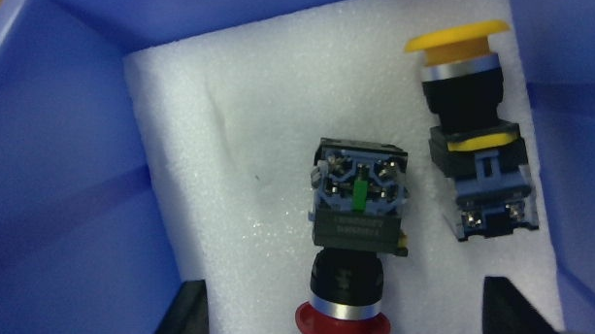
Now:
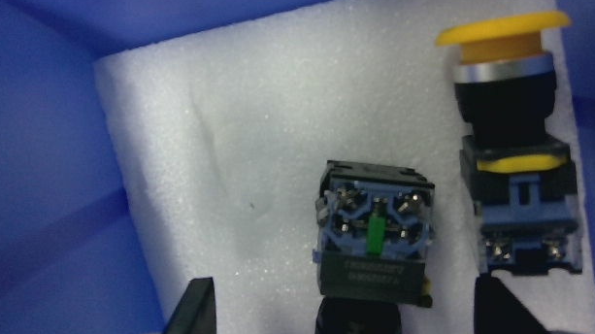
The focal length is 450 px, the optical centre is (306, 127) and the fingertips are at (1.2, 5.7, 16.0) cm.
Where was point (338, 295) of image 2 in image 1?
[329, 245]
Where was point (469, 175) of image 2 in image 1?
[441, 155]
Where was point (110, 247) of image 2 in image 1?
[131, 215]
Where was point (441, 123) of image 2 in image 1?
[416, 106]
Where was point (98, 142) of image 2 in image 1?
[125, 124]
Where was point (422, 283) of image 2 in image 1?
[399, 236]
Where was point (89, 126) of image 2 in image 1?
[117, 111]
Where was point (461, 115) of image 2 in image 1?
[429, 107]
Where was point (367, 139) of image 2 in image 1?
[354, 120]
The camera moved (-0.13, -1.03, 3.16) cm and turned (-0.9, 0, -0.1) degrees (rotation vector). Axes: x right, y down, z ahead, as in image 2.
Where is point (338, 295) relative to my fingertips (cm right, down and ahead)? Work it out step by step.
Match in image 1: (329, 245)
Lens distortion: small
With the camera's turn undone = (329, 245) rotated by (0.9, 0, 0.1) degrees = (329, 238)
Disparity in y = 238 − 295 = -57 px
Pixels from centre = 238 − 127 = 111 px
Depth = (focal length × move down − pixels from centre × move ahead) / disparity = (450 × (-1.03) − 111 × 3.16) / (-57) = (-463.5 − 350.76) / (-57) = -814.26 / (-57) = 14.3 cm
Right of the camera = (x − centre x) × depth / focal length = (338 − 306) × 14.3 / 450 = 1.0 cm
Down from the camera = (y − centre y) × depth / focal length = (295 − 127) × 14.3 / 450 = 5.3 cm
From the fingertips = (right, down, depth) − fingertips = (1.0, 5.3, 14.3) − (1.2, 5.7, 16.0) = (-0.2, -0.4, -1.7) cm
Would the fingertips close on that exact spot? yes
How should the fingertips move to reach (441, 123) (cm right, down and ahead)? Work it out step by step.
Match in image 1: (416, 106)
Lens distortion: small
With the camera's turn undone = (416, 106) rotated by (0.9, 0, 0.1) degrees = (416, 99)
Disparity in x = 416 − 441 = -25 px
Pixels from centre = 416 − 306 = 110 px
Depth = (focal length × move right − pixels from centre × move ahead) / disparity = (450 × (-0.13) − 110 × 3.16) / (-25) = (-58.5 − 347.6) / (-25) = -406.1 / (-25) = 16.2 cm
Right of the camera = (x − centre x) × depth / focal length = (441 − 306) × 16.2 / 450 = 4.9 cm
Down from the camera = (y − centre y) × depth / focal length = (123 − 127) × 16.2 / 450 = -0.1 cm
From the fingertips = (right, down, depth) − fingertips = (4.9, -0.1, 16.2) − (1.2, 5.7, 16.0) = (3.7, -5.8, 0.2) cm
Would the fingertips close on that exact spot? no
